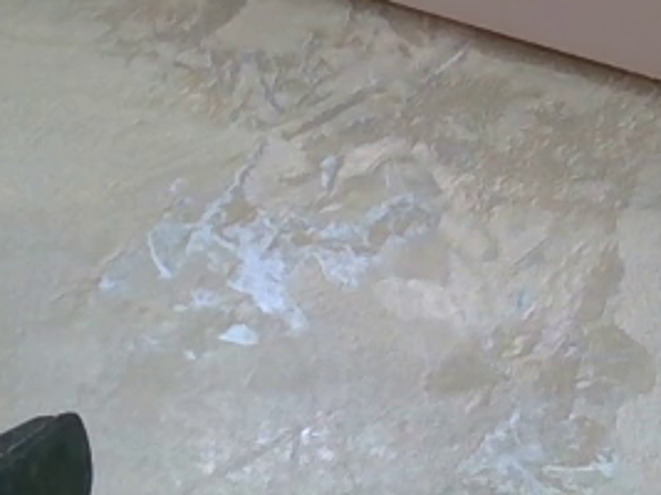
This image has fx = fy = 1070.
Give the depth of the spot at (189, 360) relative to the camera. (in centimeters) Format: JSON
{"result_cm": 24.0}
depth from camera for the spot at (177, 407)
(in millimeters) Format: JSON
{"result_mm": 235}
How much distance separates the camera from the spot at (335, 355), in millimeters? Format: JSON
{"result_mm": 236}
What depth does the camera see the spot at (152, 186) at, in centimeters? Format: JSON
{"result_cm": 26.3}
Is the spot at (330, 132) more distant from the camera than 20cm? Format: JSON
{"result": true}
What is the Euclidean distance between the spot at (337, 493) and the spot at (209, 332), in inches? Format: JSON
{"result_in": 1.9}
